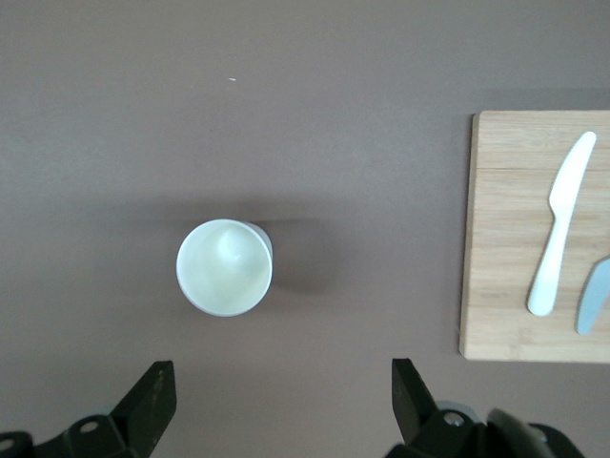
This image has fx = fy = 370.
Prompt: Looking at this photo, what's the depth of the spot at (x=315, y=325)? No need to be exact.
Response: From the viewpoint of this photo, the spot at (x=315, y=325) is 37 centimetres away.

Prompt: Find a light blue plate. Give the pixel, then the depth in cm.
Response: I can't find the light blue plate in this picture.

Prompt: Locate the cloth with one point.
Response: I can't find the cloth in this picture.

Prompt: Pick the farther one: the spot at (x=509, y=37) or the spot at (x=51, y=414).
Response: Of the spot at (x=509, y=37) and the spot at (x=51, y=414), the camera is farther from the spot at (x=51, y=414).

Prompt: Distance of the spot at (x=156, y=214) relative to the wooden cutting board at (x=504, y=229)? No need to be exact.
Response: Between the wooden cutting board at (x=504, y=229) and the spot at (x=156, y=214), the distance is 34 centimetres.

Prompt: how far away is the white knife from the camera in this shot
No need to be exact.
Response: In this image, the depth of the white knife is roughly 34 centimetres.

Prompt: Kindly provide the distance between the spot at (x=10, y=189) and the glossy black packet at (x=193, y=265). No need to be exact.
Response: I can't spot any glossy black packet.

